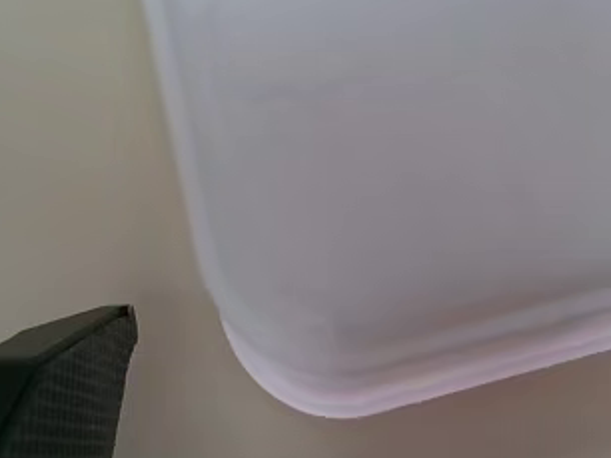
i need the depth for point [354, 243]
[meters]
0.093 m
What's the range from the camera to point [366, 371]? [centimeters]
9.0 cm
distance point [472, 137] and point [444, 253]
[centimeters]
1.6 cm
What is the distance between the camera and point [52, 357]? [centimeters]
7.5 cm
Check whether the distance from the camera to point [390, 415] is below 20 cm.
Yes
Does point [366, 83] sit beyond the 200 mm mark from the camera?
No
